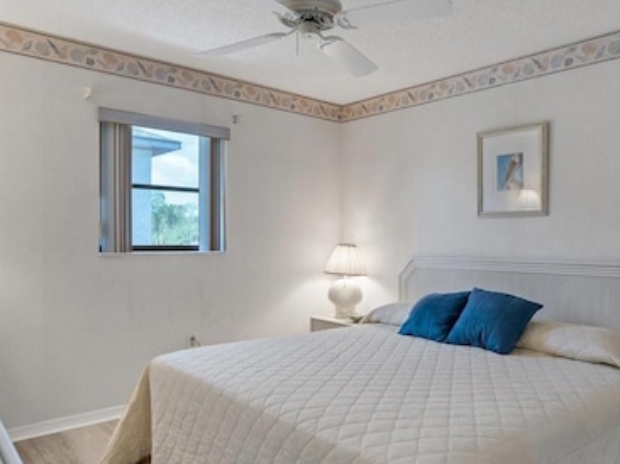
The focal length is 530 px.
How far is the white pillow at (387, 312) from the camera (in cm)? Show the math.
Opposite edges: (360, 321), (413, 302)
Real span ≈ 41.3 cm
Span in pixels = √((413 - 360)² + (321 - 302)²) = 56 px
Depth = focal length · real span / span in pixels = 530 · 41.3 / 56 = 390.9 cm
